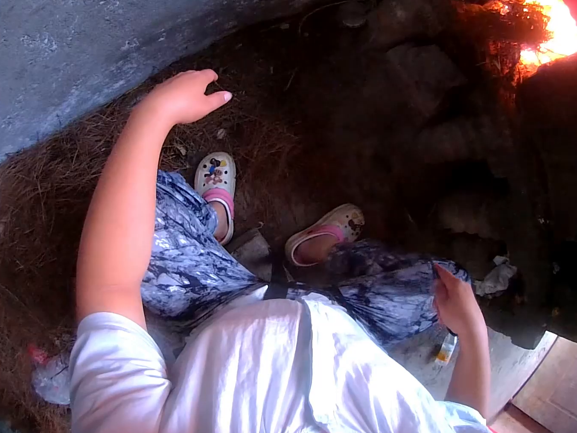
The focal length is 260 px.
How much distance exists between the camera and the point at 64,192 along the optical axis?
52.8 cm

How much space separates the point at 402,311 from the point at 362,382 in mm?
294

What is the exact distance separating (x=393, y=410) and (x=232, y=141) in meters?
0.703

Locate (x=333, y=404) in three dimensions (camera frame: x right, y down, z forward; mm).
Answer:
(41, 172, 191)

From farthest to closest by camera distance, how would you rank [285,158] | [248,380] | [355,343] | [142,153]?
[285,158] → [355,343] → [142,153] → [248,380]

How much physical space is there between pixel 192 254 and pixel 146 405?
0.238 m

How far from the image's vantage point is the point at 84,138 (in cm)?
57.7

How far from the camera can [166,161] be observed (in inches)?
26.93

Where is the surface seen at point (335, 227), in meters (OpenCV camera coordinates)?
(0.130, 0.030, 0.719)

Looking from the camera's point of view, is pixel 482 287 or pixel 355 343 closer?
pixel 355 343

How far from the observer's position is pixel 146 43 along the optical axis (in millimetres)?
486

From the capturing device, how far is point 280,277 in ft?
1.504

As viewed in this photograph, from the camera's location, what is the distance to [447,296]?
1.105 ft

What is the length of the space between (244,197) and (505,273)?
37.12 inches

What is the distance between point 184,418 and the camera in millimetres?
140

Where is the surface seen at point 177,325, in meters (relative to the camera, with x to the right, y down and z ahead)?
(-0.181, 0.182, 0.378)

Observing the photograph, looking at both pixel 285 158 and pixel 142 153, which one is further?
pixel 285 158

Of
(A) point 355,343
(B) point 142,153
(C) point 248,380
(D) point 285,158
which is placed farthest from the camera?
(D) point 285,158

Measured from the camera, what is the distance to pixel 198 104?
26.3 cm

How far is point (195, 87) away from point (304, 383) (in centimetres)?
33.1

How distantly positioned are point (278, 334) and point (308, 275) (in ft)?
1.742

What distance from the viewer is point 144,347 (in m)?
0.190
